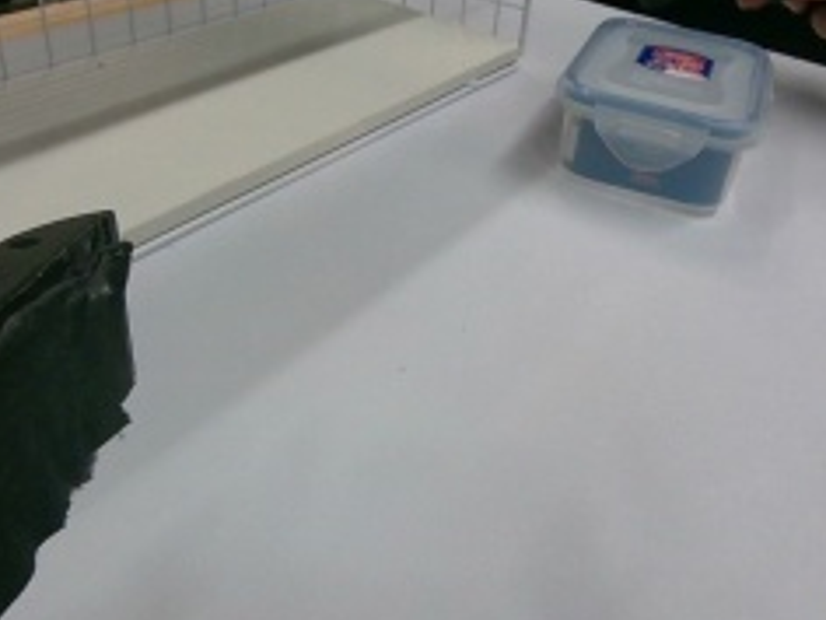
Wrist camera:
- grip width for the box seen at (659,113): 3.5 inches
